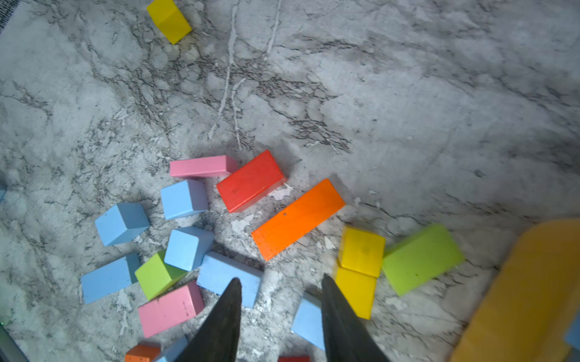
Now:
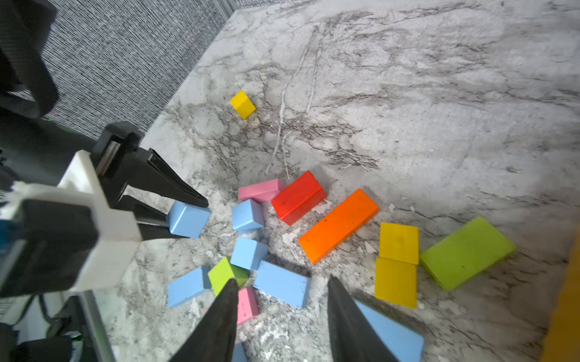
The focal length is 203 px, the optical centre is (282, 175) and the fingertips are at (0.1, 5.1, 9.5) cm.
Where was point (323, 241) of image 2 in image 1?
[281, 236]
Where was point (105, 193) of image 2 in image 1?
out of view
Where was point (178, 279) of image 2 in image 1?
[96, 269]
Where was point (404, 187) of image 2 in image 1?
[374, 179]
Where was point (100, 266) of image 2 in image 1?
out of view
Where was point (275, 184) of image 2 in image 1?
[223, 162]
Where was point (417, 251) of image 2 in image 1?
[379, 262]
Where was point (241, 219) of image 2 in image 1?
[176, 207]
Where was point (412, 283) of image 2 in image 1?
[370, 293]
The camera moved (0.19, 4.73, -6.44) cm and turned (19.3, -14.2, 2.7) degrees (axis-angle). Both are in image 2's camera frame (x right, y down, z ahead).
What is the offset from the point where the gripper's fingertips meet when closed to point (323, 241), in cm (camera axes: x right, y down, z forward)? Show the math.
In image 1: (281, 236)
Lens distortion: small
Corrected for the turn = (281, 236) rotated by (-19.3, 14.2, -2.7) degrees = (343, 326)
Shift in y = 326 - 241 = 85 px
Pixels from centre = 326 - 175 = 151 px
Depth = (focal length * move down - pixels from centre * move ahead) / shift = (203 * 4.73 - 151 * (-6.44)) / 85 = (960.19 - (-972.44)) / 85 = 1932.63 / 85 = 22.7 cm
Right of the camera: about 4.6 cm
Down from the camera: about 6.9 cm
Offset = (right, down, depth) - fingertips = (4.6, 6.9, 22.7) - (0.1, 5.1, 9.5) = (4.5, 1.8, 13.2) cm
Between the fingers? no
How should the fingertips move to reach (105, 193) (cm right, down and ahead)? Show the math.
In image 1: out of view, so can't triangulate
Depth: about 15.2 cm
Right of the camera = (x - centre x) * depth / focal length = (105 - 282) * 15.2 / 203 = -13.3 cm
Down from the camera = (y - centre y) * depth / focal length = (193 - 175) * 15.2 / 203 = 1.3 cm
Offset = (right, down, depth) - fingertips = (-13.3, 1.3, 15.2) - (0.1, 5.1, 9.5) = (-13.4, -3.8, 5.7) cm
Between the fingers? no
